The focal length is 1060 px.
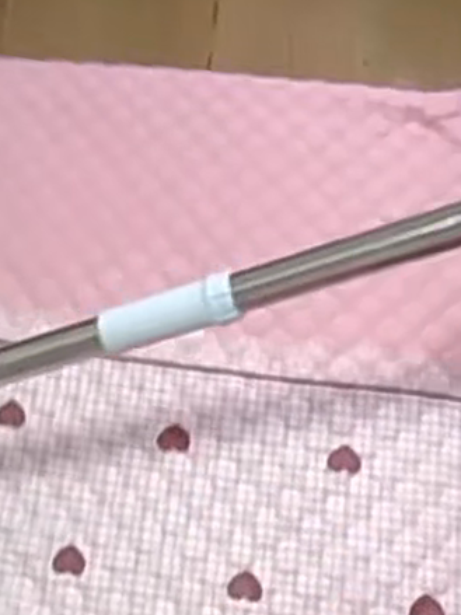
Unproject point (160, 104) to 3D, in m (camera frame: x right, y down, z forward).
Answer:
(-0.050, -0.146, 0.748)

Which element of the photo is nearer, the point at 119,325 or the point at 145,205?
the point at 119,325

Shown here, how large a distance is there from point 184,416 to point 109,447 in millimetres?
49

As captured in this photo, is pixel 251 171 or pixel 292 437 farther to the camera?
pixel 251 171

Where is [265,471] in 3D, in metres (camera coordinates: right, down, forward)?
(0.021, 0.097, 0.638)

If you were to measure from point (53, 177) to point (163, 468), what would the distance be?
0.706 feet

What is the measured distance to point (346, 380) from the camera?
658mm

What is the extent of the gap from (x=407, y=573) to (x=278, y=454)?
10.0 cm

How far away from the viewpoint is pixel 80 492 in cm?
64.1

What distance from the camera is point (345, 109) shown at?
2.409 ft

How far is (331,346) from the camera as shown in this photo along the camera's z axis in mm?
665

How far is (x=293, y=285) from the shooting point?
0.46m

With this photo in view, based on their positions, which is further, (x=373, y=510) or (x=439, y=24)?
(x=439, y=24)

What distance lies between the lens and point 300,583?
0.61 meters

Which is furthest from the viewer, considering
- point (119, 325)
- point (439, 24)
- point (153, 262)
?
point (439, 24)

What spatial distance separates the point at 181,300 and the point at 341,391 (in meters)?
0.21

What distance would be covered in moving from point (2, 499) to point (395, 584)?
9.31 inches

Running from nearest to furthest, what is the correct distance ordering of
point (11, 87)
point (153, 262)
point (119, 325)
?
point (119, 325) < point (153, 262) < point (11, 87)

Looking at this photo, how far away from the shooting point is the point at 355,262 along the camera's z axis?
0.46 metres

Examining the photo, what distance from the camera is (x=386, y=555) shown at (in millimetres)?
618

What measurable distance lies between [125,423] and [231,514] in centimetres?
8.6

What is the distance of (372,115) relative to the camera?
2.400ft

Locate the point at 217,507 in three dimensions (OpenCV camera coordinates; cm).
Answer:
(-0.7, 11.7, 63.3)
